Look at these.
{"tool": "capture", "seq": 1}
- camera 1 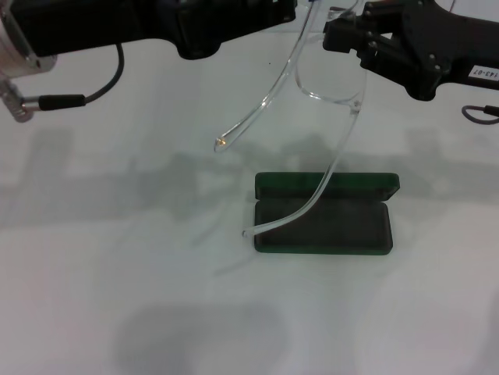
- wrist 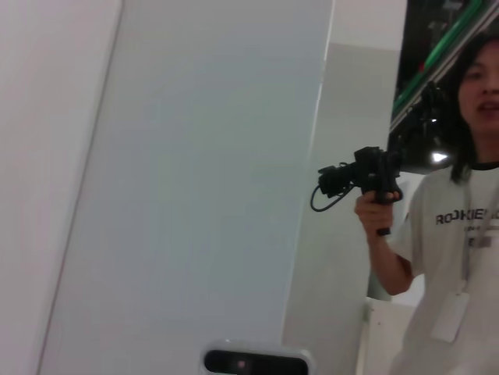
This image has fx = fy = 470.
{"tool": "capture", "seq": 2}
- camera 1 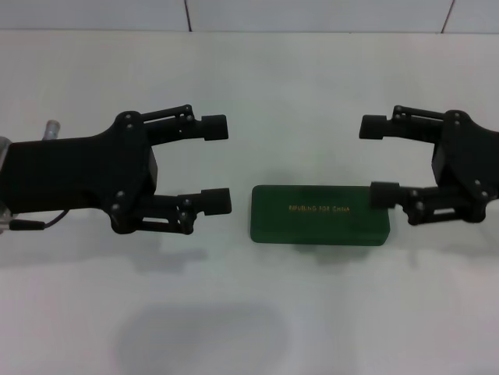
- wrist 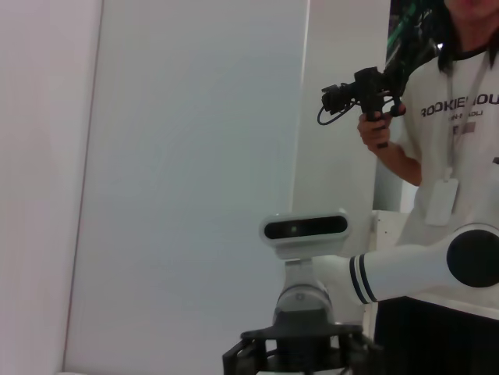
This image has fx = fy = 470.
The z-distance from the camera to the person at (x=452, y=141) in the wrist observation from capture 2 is 1012 millimeters.
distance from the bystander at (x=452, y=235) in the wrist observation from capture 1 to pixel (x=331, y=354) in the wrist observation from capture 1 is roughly 914 millimeters
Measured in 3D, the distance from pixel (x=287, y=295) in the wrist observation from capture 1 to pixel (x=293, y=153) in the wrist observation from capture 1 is 234 millimeters.
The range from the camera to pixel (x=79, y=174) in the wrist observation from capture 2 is 864 millimeters.
